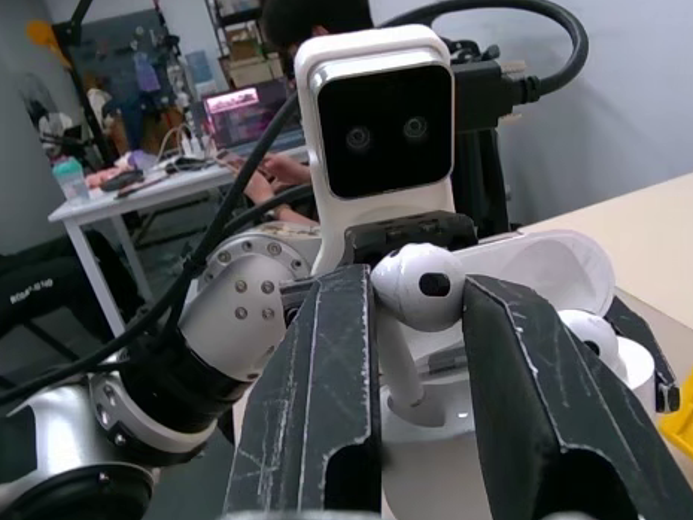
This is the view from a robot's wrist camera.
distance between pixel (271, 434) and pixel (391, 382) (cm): 6.3
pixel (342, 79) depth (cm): 15.8
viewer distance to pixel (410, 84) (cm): 16.4
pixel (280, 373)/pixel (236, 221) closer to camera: pixel (280, 373)
